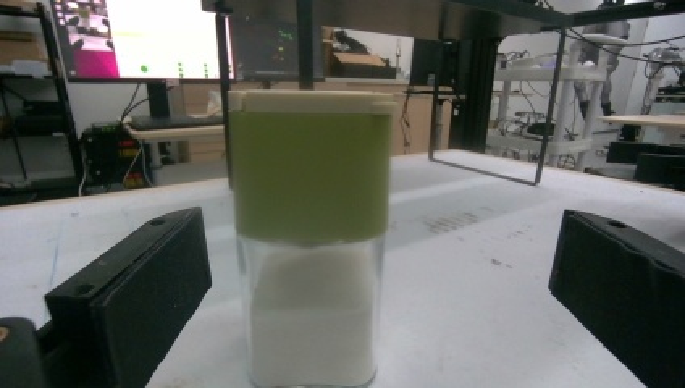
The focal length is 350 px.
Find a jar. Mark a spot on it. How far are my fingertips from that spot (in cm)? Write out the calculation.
Where the fingertips would meet: pixel (372, 218), depth ≈ 11.4 cm
Jar: pixel (312, 235), depth ≈ 12.7 cm
Forward = object depth − fingertip depth = 12.7 − 11.4 = 1.3 cm
Right of the fingertips ≈ -2.1 cm
Down from the fingertips ≈ 0.7 cm
Total distance = √(forward² + right² + down²) = √(1.3² + (-2.1)² + 0.7²) = 2.6 cm
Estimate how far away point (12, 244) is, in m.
0.282
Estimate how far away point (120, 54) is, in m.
1.277
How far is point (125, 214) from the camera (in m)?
0.350
